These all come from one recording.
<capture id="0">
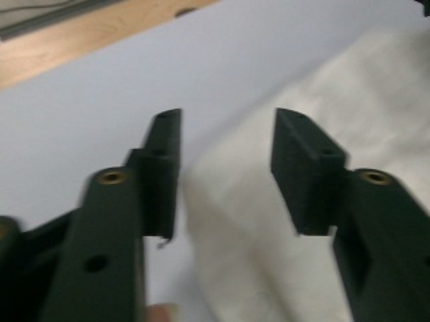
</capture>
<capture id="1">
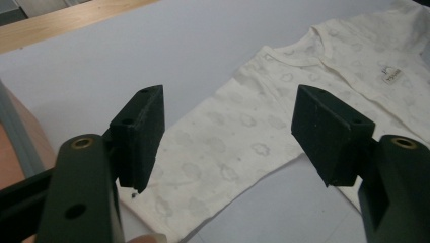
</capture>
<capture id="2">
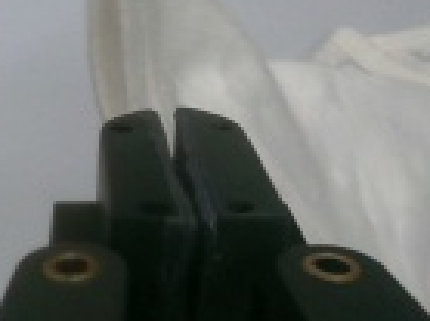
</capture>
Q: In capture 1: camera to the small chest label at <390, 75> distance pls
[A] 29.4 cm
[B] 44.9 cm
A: A
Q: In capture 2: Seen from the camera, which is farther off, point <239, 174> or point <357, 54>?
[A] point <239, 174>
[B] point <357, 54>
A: B
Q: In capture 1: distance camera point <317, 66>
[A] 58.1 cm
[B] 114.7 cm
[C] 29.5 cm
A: C
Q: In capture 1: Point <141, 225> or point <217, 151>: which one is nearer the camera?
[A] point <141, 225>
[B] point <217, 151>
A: A
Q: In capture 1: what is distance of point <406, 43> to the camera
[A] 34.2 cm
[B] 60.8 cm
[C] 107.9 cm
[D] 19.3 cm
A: A
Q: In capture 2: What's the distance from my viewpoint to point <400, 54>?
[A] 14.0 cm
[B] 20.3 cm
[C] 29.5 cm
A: C
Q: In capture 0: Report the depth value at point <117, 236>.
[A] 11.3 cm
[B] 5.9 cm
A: B
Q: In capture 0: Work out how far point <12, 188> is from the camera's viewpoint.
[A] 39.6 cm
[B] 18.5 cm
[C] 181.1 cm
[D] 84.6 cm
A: B
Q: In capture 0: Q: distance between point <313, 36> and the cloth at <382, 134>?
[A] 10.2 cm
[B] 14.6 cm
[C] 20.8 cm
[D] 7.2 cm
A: B
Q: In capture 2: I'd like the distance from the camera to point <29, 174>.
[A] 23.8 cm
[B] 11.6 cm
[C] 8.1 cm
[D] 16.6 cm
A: A
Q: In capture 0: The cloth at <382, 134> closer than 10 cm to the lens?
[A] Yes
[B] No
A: B
